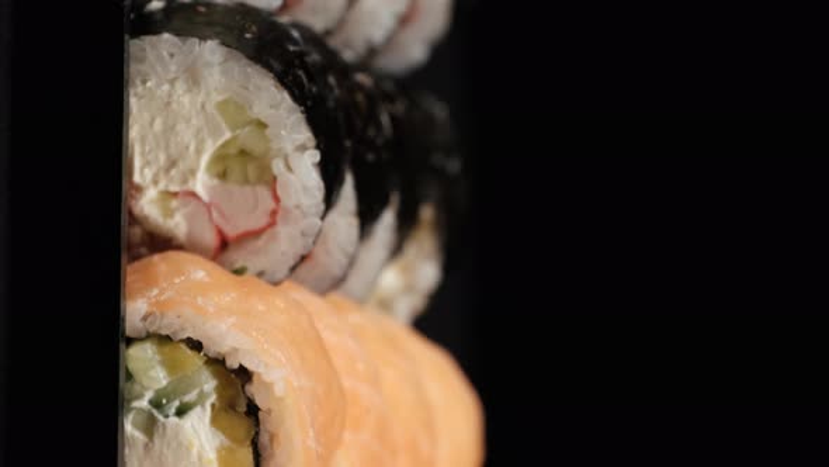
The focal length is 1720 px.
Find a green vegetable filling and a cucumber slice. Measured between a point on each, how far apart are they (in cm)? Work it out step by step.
Green vegetable filling: at (242, 148), depth ≈ 28.1 cm
Cucumber slice: at (181, 391), depth ≈ 26.7 cm
Offset in the image plane ≈ 3.9 cm
Depth offset = 28.1 − 26.7 = 1.4 cm
Straight-line distance = √(offset in the image plane² + depth offset²) = √(3.9² + 1.4²) = 4.1 cm
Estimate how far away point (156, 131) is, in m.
0.278
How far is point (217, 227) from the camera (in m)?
0.285
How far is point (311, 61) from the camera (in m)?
0.286
